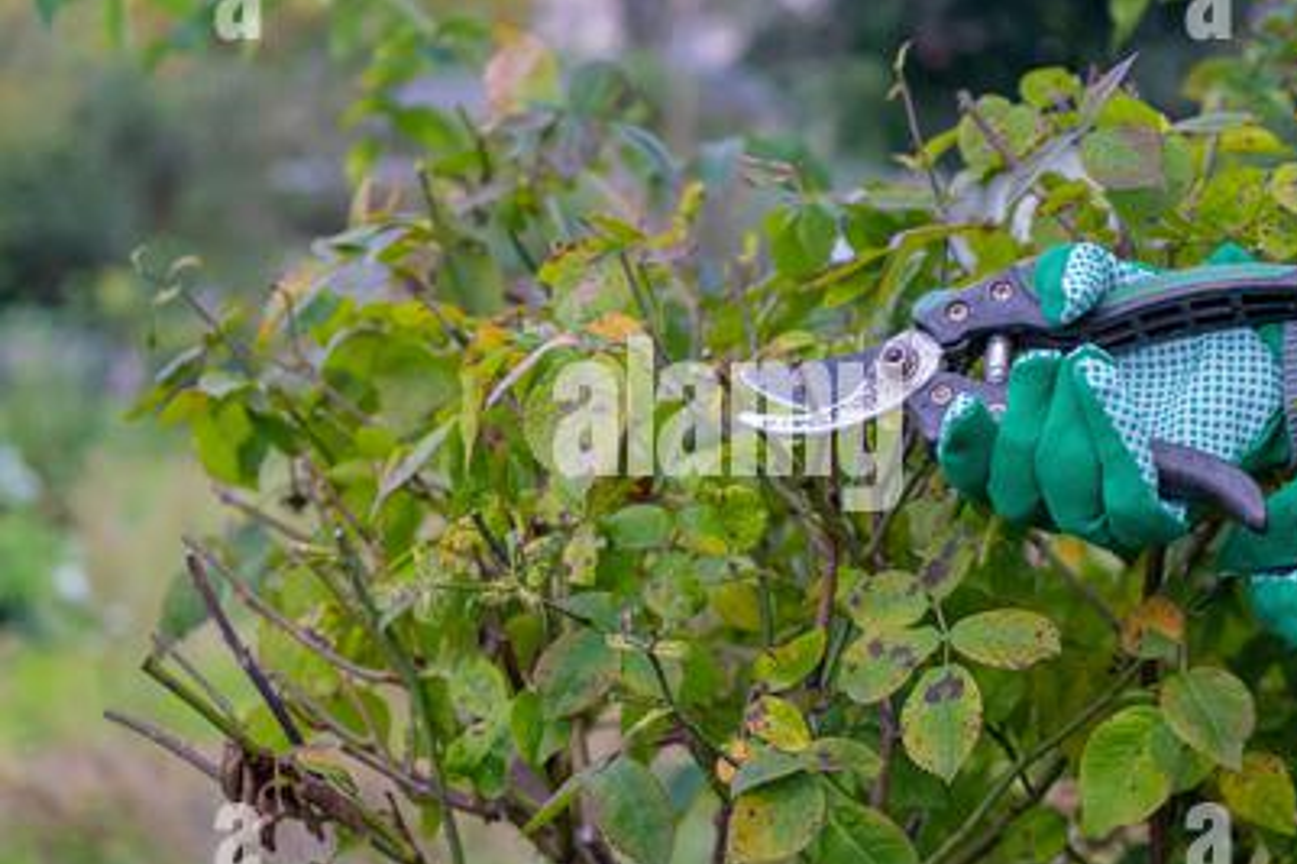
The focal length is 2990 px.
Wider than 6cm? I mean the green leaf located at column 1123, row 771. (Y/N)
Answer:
N
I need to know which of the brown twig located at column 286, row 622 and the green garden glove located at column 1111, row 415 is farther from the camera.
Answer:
the brown twig
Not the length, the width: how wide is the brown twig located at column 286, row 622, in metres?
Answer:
about 0.005m
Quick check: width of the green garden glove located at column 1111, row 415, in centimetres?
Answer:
about 10.6cm
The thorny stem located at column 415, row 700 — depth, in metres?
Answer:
about 1.202m
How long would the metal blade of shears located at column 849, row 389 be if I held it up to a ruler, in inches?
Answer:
about 2.9in
